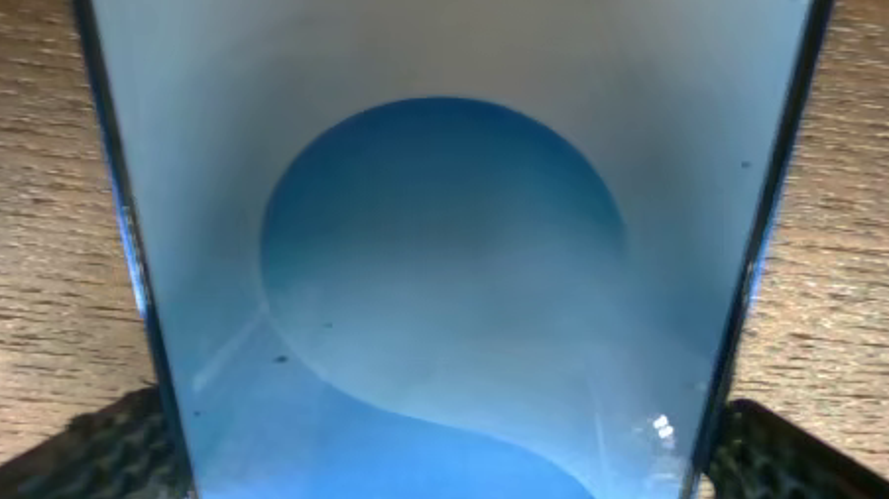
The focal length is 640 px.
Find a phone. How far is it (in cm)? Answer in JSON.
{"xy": [451, 52], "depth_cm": 7.0}
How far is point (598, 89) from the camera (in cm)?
7.2
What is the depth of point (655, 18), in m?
0.069
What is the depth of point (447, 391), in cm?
8.6
